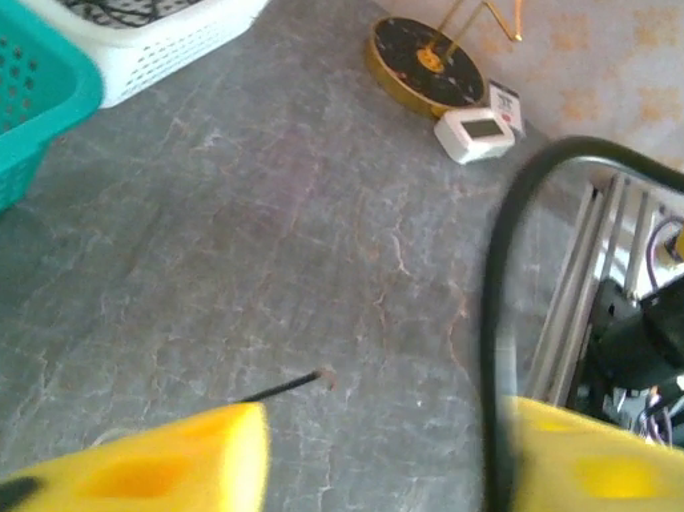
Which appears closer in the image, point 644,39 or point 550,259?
point 550,259

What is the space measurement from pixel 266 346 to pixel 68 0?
32.8cm

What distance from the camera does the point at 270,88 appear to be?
49.1 cm

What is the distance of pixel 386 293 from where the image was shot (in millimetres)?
424

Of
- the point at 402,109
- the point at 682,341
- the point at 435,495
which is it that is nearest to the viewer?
the point at 435,495

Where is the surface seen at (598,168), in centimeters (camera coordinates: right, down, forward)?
(35.0, -12.0, 69.2)

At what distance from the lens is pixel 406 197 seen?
49.1cm

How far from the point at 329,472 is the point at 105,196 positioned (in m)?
0.239

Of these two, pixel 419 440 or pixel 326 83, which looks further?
pixel 326 83

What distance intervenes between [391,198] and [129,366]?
0.264m

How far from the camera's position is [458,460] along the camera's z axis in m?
0.372

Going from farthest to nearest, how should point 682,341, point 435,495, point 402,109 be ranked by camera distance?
point 402,109 > point 682,341 > point 435,495

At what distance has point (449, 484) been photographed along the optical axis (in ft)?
1.183

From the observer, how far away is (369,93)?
0.550 metres

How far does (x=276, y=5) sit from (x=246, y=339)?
1.279ft

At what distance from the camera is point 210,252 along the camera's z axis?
37.9 centimetres

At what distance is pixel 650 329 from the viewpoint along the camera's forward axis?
419 mm

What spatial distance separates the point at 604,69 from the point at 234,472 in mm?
687

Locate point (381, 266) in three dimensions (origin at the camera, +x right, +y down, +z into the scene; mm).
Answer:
(33, 9, 435)

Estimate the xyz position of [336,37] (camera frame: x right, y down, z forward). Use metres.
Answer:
(-0.006, -0.245, 0.578)

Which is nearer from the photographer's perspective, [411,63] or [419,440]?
[419,440]

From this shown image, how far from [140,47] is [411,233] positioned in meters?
0.263

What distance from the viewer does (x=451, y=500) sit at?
355 millimetres
